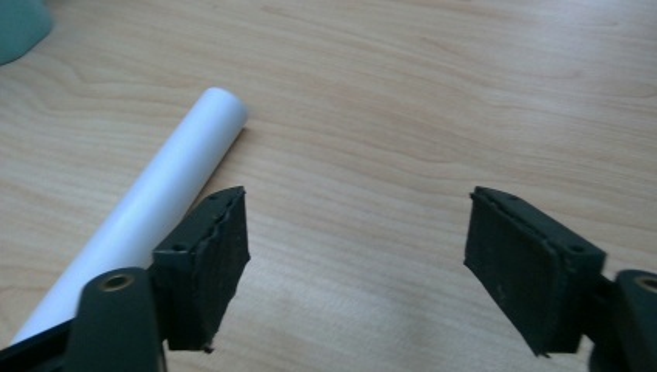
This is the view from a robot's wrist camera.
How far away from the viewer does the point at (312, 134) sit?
About 184 millimeters.
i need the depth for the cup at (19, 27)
About 216 millimeters.
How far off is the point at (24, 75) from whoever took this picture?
About 212 millimeters.
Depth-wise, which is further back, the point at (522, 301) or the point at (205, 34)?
The point at (205, 34).
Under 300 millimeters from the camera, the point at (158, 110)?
Yep.
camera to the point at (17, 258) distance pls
About 149 millimeters.
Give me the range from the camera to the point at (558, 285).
About 65 millimeters.
